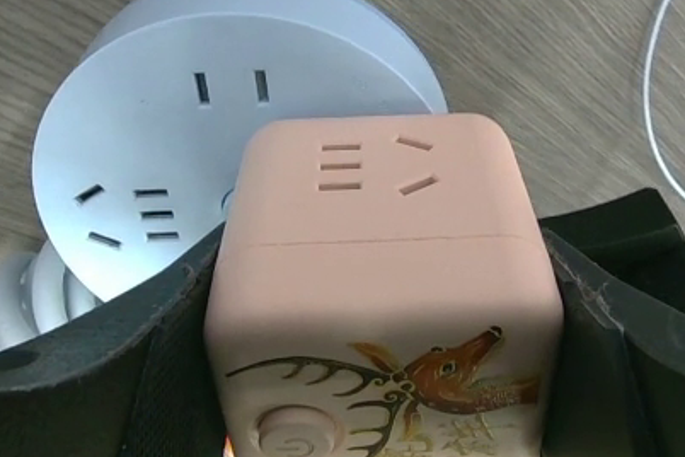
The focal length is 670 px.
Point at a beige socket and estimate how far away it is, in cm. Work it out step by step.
Location: (384, 318)
Edges: (206, 319), (560, 304)
Apparent span = sqrt((560 - 206)^2 + (319 - 304)^2) = 354 px
True span: about 5.2 cm
Depth = focal length * true span / apparent span = 670 * 5.2 / 354 = 9.8 cm
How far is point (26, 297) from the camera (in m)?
0.21
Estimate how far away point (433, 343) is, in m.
0.10
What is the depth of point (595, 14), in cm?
33.6
